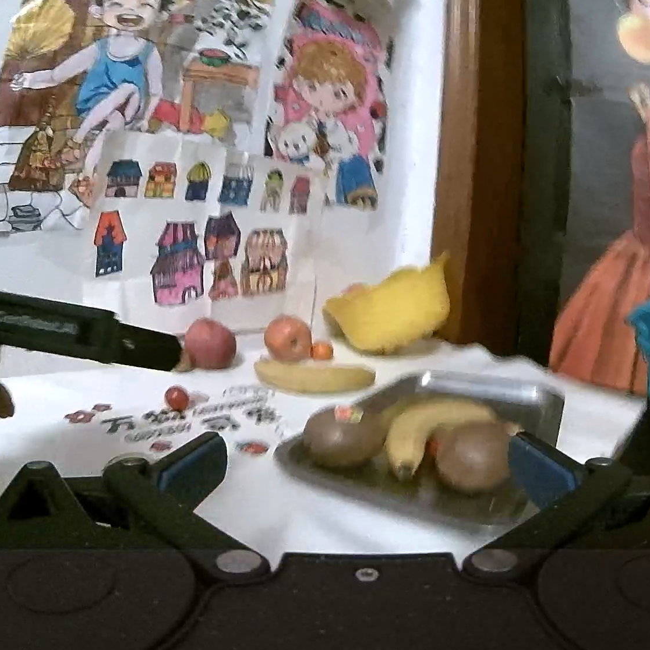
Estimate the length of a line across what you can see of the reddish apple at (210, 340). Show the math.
Physical size: about 6.5 cm
Edge pixels: (210, 319), (210, 369)
Apparent size = 369 - 319 = 50 px
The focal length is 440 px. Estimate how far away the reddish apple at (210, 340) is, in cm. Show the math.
Distance from the camera = focal length * physical size / apparent size = 440 * 6.5 / 50 = 57.2 cm
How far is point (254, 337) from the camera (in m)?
0.649
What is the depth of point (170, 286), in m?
0.537
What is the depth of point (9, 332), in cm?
12.6
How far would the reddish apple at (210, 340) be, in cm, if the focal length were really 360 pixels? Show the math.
Distance from the camera = focal length * physical size / apparent size = 360 * 6.5 / 50 = 46.8 cm
